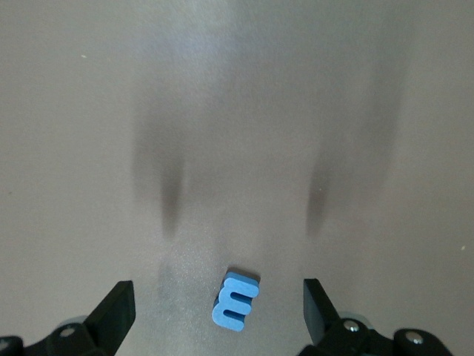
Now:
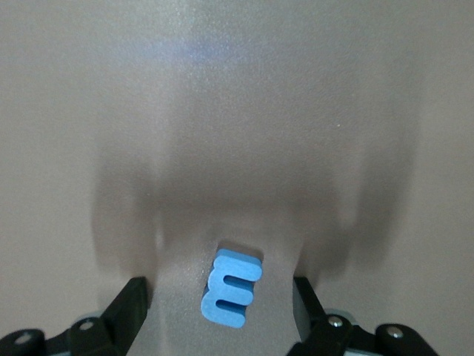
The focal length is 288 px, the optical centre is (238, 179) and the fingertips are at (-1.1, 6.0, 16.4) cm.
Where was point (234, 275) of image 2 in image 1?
[238, 292]
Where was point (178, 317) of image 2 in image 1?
[193, 320]
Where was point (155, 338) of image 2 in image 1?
[173, 337]
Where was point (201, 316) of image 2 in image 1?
[211, 321]
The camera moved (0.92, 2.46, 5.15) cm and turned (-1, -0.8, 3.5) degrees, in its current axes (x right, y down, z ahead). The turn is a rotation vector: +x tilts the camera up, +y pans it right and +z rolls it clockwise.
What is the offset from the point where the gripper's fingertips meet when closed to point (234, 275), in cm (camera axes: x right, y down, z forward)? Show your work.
Match in image 1: (238, 292)
Lens distortion: small
With the camera's turn undone = (238, 292) rotated by (1, 0.8, -3.5) degrees = (249, 286)
Disparity in x = 249 − 234 = 15 px
Pixels from centre = 249 − 238 = 11 px
Depth = (focal length × move right − pixels from centre × move ahead) ÷ disparity = (288 × 0.92 − 11 × 5.15) ÷ 15 = (264.96 − 56.65) ÷ 15 = 208.31 ÷ 15 = 13.9 cm
Right of the camera = (x − centre x) × depth ÷ focal length = (234 − 238) × 13.9 ÷ 288 = -0.2 cm
Down from the camera = (y − centre y) × depth ÷ focal length = (275 − 179) × 13.9 ÷ 288 = 4.6 cm
Offset = (right, down, depth) − fingertips = (-0.2, 4.6, 13.9) − (-1.1, 6.0, 16.4) = (0.9, -1.4, -2.5) cm
Is that point where the fingertips would close? maybe
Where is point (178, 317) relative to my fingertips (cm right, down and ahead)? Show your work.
Match in image 1: (193, 320)
Lens distortion: small
With the camera's turn undone = (193, 320) rotated by (1, 0.8, -3.5) degrees = (206, 316)
Disparity in x = 206 − 178 = 28 px
Pixels from centre = 206 − 238 = -32 px
Depth = (focal length × move right − pixels from centre × move ahead) ÷ disparity = (288 × 0.92 − (-32) × 5.15) ÷ 28 = (264.96 − (-164.8)) ÷ 28 = 429.76 ÷ 28 = 15.3 cm
Right of the camera = (x − centre x) × depth ÷ focal length = (178 − 238) × 15.3 ÷ 288 = -3.2 cm
Down from the camera = (y − centre y) × depth ÷ focal length = (317 − 179) × 15.3 ÷ 288 = 7.3 cm
Offset = (right, down, depth) − fingertips = (-3.2, 7.3, 15.3) − (-1.1, 6.0, 16.4) = (-2.1, 1.3, -1.1) cm
Is that point where the fingertips would close? maybe
